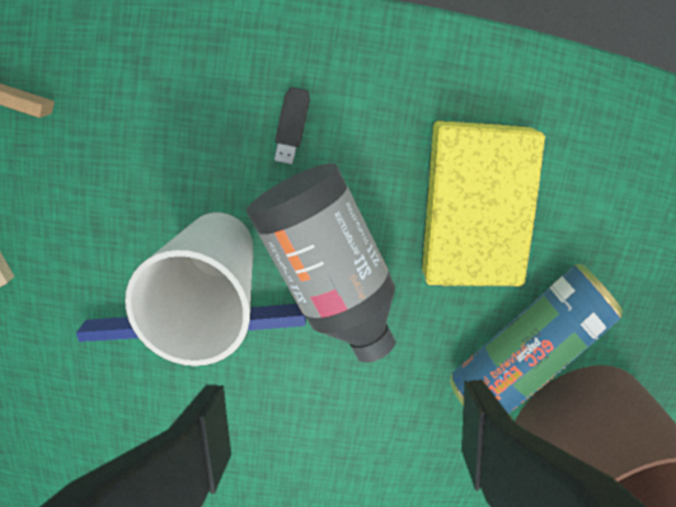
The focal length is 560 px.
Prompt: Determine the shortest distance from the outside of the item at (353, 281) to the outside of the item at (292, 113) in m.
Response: 0.009

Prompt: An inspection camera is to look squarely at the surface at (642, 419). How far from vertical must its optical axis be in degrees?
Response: 89

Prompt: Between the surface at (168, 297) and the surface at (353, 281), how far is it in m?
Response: 0.119

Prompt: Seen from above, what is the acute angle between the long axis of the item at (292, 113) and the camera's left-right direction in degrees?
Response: 77

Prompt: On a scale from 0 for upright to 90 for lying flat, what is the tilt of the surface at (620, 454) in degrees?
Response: 0

